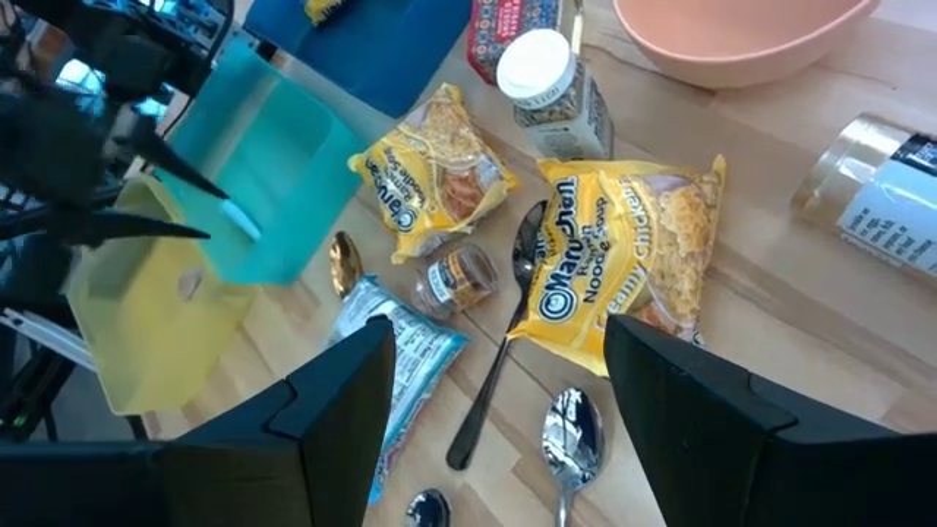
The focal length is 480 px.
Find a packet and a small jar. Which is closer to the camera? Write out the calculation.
Packet: at (633, 210), depth ≈ 27.0 cm
Small jar: at (457, 283), depth ≈ 33.7 cm
Depths: 27.0 < 33.7
Answer: packet
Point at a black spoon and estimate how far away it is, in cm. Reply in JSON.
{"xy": [463, 445], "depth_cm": 34.6}
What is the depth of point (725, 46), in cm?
31.8
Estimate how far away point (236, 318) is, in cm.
50.8
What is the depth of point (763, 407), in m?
0.064
